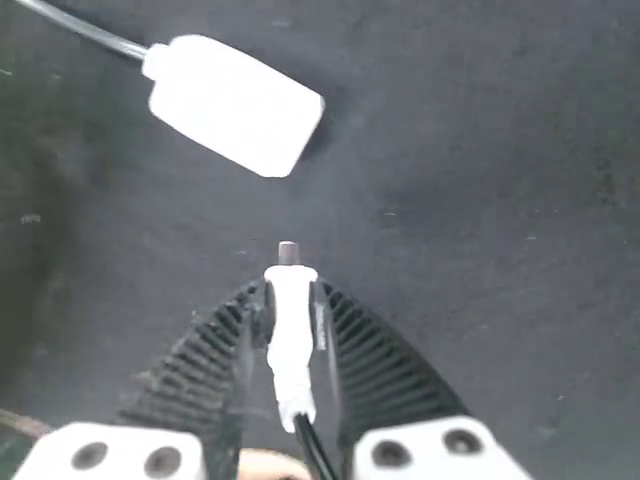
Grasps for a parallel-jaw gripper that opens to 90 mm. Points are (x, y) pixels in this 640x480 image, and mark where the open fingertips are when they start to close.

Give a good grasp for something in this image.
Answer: [[202, 162], [258, 20]]

